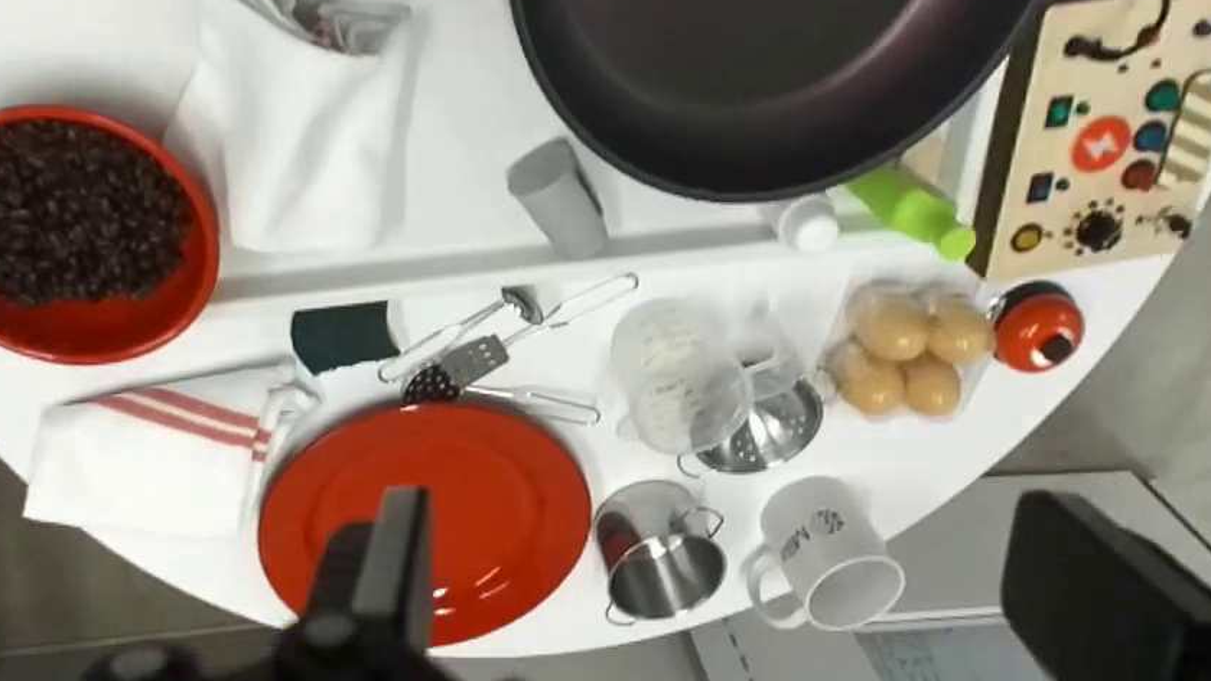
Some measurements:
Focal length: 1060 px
The pan at 767,23 sits 63 centimeters from the camera.
The estimated length of the white towel at 150,456 is 17 centimeters.
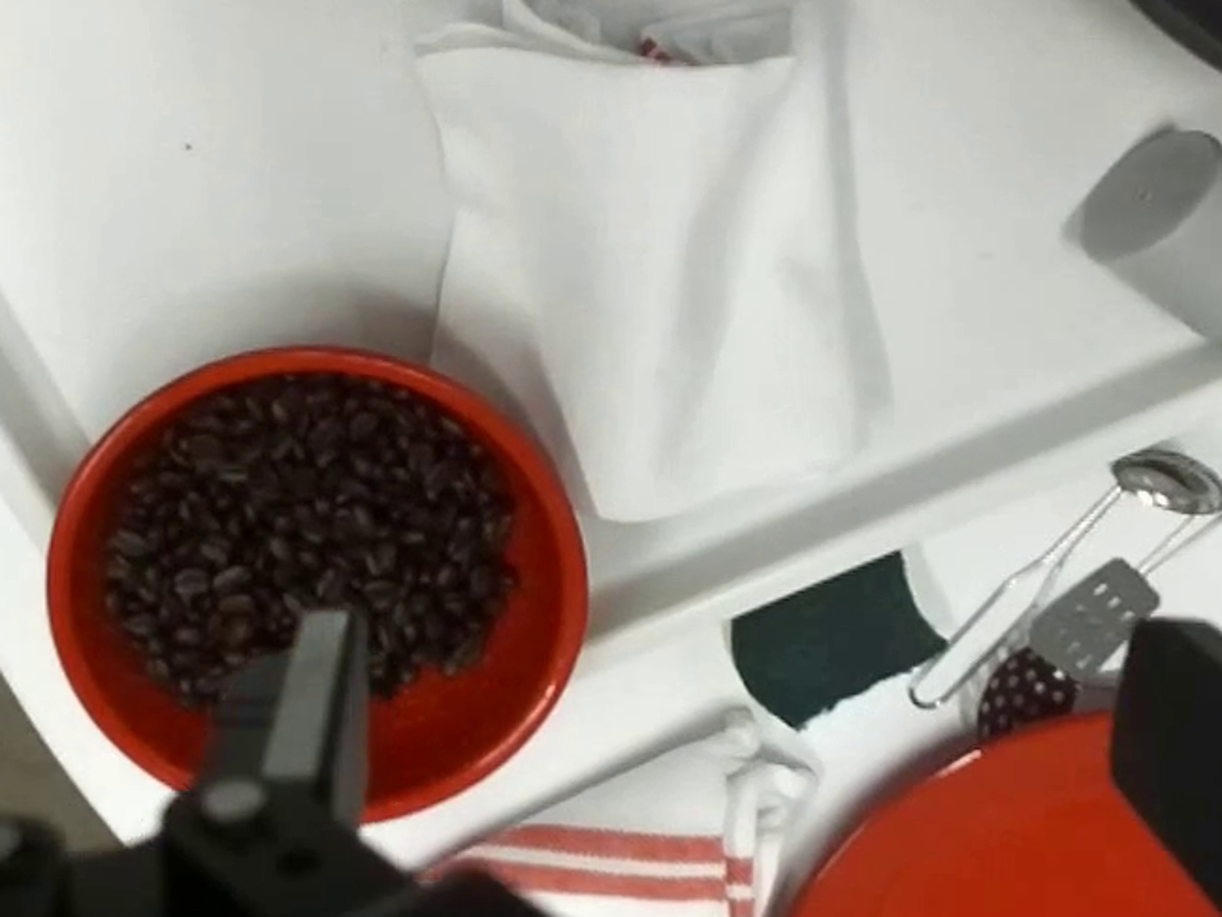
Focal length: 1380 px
The grey cylinder at 1179,225 sits 40 centimeters from the camera.
